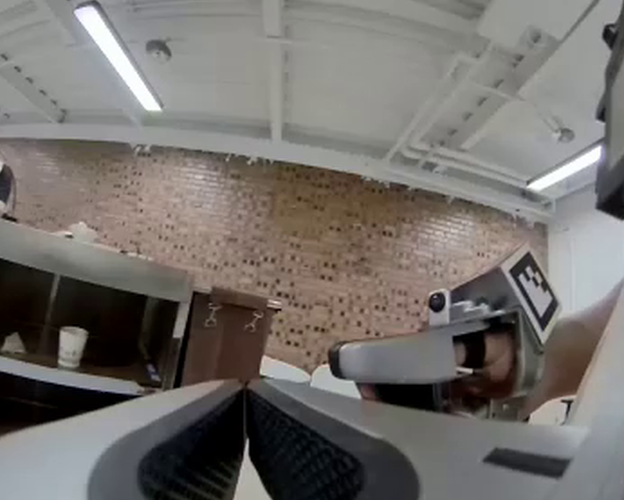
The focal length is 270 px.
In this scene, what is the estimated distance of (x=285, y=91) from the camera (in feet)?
7.041

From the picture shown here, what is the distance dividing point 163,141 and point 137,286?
100.63 inches

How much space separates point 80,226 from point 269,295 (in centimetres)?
188.4

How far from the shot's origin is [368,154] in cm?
276.1

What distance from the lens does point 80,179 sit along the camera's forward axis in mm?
2206

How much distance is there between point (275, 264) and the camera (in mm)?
2476

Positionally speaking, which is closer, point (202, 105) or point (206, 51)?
point (206, 51)

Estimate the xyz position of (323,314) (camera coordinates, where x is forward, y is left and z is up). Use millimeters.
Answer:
(2475, -117, -581)

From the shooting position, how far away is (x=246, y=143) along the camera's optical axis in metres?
2.563

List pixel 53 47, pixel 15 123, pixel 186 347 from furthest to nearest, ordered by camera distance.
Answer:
pixel 15 123
pixel 53 47
pixel 186 347

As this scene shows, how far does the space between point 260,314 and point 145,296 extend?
0.474 meters

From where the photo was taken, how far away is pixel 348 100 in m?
2.199

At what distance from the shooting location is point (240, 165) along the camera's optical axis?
2.561 m

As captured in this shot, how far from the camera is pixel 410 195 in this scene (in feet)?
9.043

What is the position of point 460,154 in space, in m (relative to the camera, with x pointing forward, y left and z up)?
(2.392, -1.367, 0.833)

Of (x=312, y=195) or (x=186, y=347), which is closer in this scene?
(x=186, y=347)

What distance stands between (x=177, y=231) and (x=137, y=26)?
71.87 inches

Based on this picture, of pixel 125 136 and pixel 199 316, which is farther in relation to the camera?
pixel 125 136

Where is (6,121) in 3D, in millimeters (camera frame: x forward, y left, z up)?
(2055, 4139, 1924)

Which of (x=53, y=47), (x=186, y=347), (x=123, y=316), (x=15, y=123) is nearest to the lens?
(x=186, y=347)

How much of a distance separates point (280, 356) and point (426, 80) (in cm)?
251.0

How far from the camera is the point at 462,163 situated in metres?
2.510

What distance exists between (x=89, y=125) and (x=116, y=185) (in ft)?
3.098
